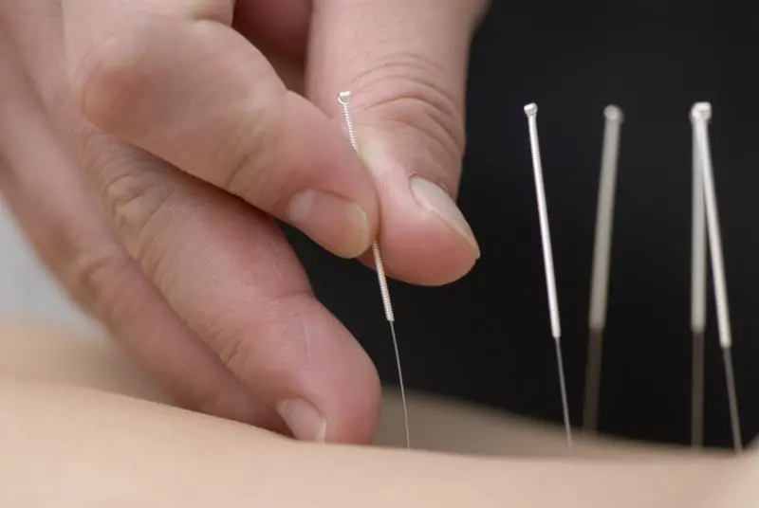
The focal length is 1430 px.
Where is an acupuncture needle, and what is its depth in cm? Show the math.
Pixel: (378, 267)
Edge pixels: (346, 91), (409, 446)
Span in the image = √((409 − 346)² + (446 − 91)²) = 361 px
True span ≈ 4.6 cm
Distance from the camera = focal length × true span / span in the image = 1430 × 4.6 / 361 = 18.2 cm
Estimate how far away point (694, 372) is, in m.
0.228
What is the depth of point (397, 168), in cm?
18.5
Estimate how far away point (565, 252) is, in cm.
24.0
